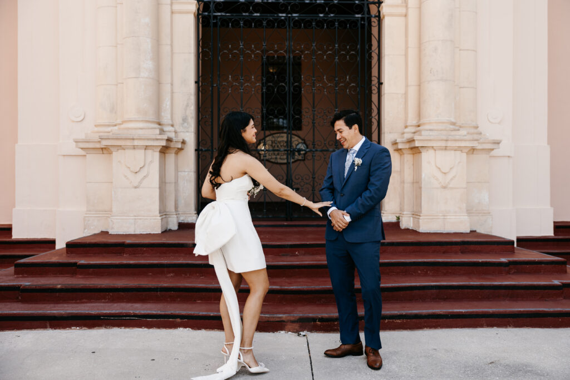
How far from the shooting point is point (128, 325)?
4.64 meters

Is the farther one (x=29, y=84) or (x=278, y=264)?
(x=29, y=84)

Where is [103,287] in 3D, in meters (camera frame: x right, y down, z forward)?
(-2.05, 1.11, 5.06)

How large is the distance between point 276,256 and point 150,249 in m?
1.70

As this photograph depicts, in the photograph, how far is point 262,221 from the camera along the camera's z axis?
8086mm

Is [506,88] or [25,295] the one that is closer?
[25,295]

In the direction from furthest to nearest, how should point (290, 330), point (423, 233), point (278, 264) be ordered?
point (423, 233) > point (278, 264) > point (290, 330)

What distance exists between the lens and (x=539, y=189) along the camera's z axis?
8.02 meters

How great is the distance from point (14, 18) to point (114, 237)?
587 cm

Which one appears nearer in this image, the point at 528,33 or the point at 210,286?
the point at 210,286

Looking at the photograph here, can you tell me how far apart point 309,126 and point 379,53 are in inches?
183

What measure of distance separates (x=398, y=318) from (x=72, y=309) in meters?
3.42

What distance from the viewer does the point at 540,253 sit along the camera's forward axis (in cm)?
608

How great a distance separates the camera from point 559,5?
949 cm

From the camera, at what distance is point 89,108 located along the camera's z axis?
7.63 meters

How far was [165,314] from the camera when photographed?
15.2 ft

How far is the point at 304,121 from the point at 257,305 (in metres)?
9.30

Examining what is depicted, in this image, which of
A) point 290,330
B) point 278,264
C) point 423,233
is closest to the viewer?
point 290,330

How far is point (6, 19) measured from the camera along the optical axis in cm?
912

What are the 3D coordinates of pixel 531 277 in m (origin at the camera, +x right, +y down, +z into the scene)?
(2.97, 1.06, 5.40)

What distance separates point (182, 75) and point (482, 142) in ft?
16.8

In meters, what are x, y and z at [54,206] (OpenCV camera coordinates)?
(-4.04, 0.28, 7.86)

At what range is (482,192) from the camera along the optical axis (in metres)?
7.45
